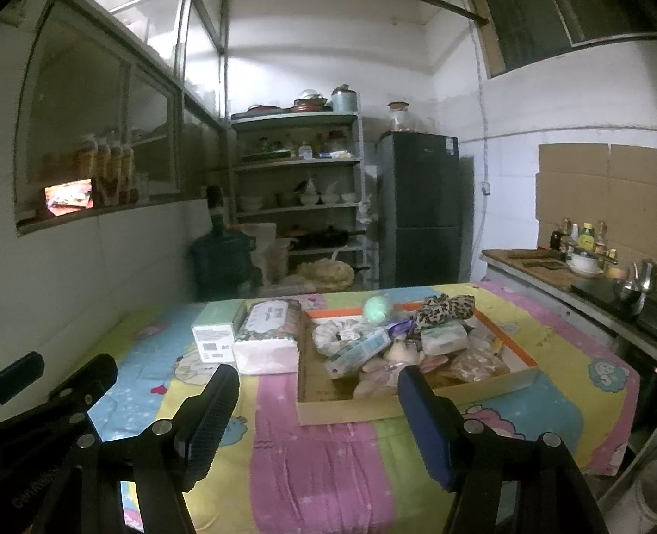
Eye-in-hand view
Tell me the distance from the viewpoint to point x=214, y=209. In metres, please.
1.122 m.

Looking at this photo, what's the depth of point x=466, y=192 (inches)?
86.8 in.

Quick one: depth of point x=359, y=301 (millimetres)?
591 mm.

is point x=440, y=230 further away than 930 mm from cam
Yep.

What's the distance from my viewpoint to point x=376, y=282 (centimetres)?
247.0 cm.

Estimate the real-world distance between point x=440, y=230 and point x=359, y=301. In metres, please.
1.786 m.

